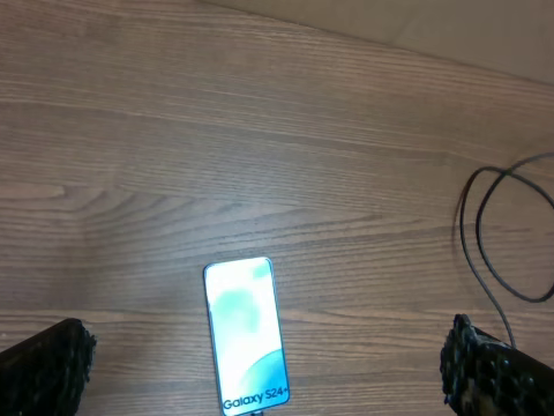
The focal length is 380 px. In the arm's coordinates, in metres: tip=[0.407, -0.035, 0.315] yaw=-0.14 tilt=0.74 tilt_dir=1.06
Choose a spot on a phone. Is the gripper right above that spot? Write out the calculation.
Phone: pixel (239, 281)
Where the gripper would land: (174, 303)
Error right in the picture ≈ 0.067 m
Error up in the picture ≈ 0.025 m
Picture right, in the arm's axes = (cos(yaw), sin(yaw)) = (cos(-0.14), sin(-0.14)) = (0.990, -0.140)
Picture up, in the arm's axes = (-sin(yaw), cos(yaw)) = (0.140, 0.990)
Move = error right × picture right + error up × picture up = 0.067 × (0.990, -0.140) + 0.025 × (0.140, 0.990) = (0.070, 0.015) m
New position = tip + move = (0.407, -0.035) + (0.070, 0.015) = (0.477, -0.020) m
Length of the move = √(0.070² + 0.015²) = 0.072 m
Lined up (within 0.02 m)? 0.072 ≥ 0.02, so no
